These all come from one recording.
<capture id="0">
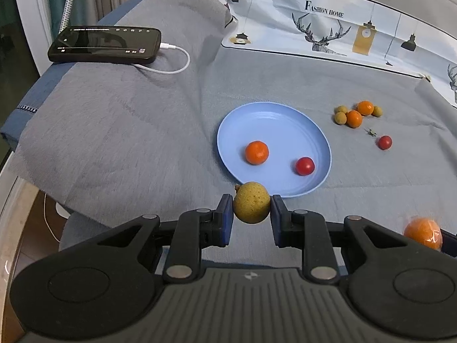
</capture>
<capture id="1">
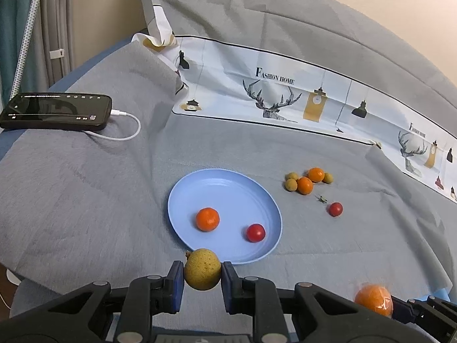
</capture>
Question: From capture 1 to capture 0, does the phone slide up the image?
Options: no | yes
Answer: yes

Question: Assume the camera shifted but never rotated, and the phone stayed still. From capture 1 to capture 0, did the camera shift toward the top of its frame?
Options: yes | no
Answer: no

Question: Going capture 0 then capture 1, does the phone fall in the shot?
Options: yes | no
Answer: yes

